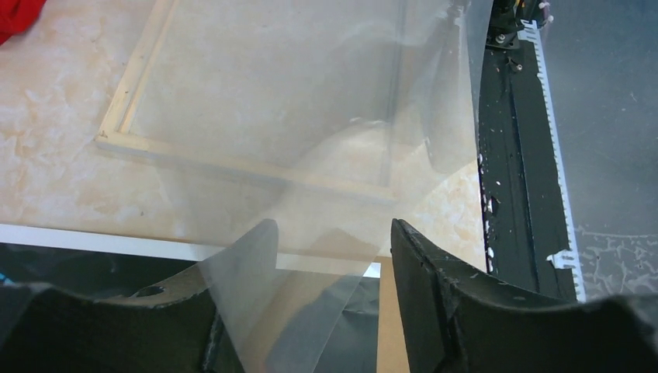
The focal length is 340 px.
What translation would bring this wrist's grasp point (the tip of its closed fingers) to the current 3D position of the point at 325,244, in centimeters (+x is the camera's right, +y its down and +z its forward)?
(-1.0, 4.5, 22.3)

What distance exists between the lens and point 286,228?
37.1 cm

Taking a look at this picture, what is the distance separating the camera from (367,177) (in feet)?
1.335

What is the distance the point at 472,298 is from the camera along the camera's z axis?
0.216ft

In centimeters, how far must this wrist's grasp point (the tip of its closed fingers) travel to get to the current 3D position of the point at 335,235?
23.0

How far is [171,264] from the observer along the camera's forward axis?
33.8cm

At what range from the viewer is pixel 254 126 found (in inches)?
15.94

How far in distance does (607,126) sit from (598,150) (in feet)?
0.170

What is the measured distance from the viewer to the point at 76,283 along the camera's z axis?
0.317 metres

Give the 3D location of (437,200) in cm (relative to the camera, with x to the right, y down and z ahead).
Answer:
(12.9, 1.7, 42.2)

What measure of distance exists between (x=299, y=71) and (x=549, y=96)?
38.0 cm

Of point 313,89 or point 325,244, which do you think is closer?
point 325,244

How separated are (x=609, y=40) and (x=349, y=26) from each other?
0.463m

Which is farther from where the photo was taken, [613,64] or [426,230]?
[613,64]

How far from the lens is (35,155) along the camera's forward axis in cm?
34.8

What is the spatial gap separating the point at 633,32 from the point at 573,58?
162 mm

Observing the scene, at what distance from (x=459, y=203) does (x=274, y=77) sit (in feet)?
0.942

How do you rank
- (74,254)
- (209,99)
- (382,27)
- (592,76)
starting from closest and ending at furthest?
(74,254) < (209,99) < (382,27) < (592,76)

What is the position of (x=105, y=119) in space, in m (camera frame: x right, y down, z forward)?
(-0.255, -0.075, 0.368)

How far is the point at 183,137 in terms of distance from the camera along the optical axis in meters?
0.384

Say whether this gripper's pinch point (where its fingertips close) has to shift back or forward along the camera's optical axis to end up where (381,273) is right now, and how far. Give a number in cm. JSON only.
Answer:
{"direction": "forward", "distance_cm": 22.9}

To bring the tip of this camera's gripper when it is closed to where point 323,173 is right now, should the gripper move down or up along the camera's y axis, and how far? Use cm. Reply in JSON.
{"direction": "up", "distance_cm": 3.5}

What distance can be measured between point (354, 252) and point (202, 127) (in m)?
0.229

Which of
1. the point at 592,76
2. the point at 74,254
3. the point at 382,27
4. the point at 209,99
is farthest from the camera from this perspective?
the point at 592,76

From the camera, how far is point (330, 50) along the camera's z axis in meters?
0.460

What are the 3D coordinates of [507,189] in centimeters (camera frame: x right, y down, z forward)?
(23.0, 0.4, 44.3)

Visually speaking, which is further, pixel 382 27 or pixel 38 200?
pixel 382 27
